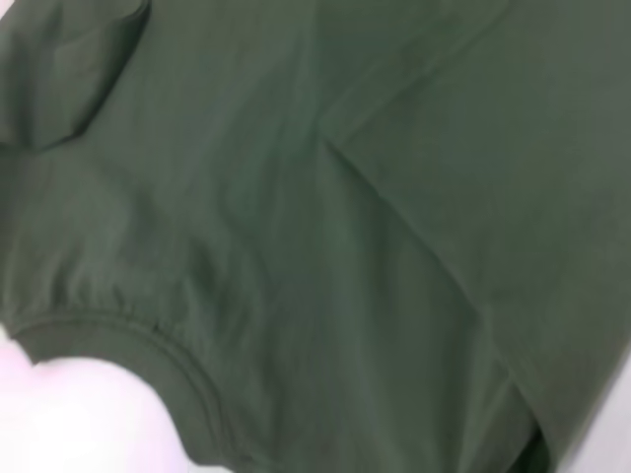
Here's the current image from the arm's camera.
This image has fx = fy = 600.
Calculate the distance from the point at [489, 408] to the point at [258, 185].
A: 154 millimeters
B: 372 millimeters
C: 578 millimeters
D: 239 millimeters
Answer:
A
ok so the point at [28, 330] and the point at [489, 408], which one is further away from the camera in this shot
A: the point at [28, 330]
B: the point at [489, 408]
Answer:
A
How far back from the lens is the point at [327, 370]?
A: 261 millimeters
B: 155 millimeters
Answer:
A
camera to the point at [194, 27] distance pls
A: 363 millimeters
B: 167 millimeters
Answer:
A
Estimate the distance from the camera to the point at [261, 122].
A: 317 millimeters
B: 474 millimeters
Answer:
A
